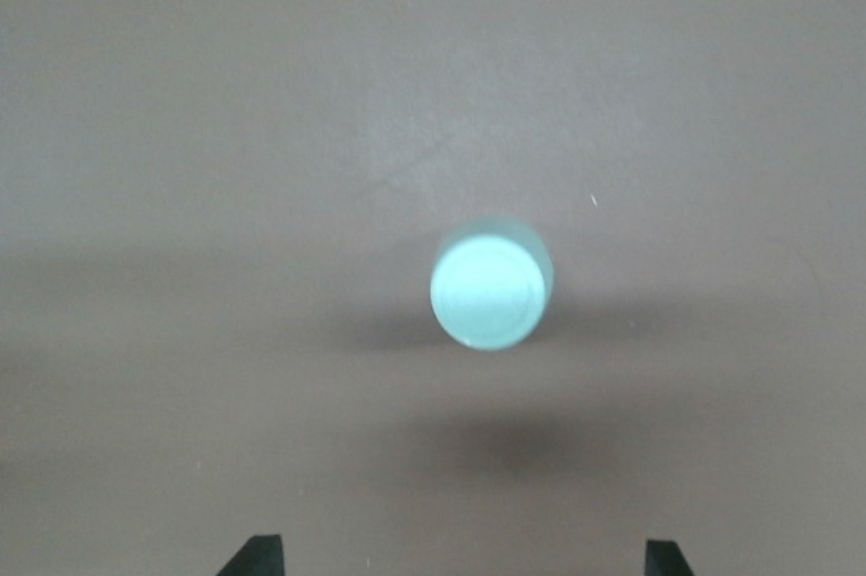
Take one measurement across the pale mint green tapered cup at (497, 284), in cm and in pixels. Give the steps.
True size ≈ 6.0 cm
Edge pixels: (431, 284), (551, 284)
Size in the image = 551 − 431 = 120 px
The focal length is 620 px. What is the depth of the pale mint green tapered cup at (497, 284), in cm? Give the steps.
Distance = focal length × true size ÷ size in the image = 620 × 6.0 ÷ 120 = 31.0 cm
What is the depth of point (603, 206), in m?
0.37
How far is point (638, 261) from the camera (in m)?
0.38
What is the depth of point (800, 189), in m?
0.37
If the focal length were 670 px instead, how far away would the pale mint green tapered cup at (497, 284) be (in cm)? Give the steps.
Distance = focal length × true size ÷ size in the image = 670 × 6.0 ÷ 120 = 33.5 cm
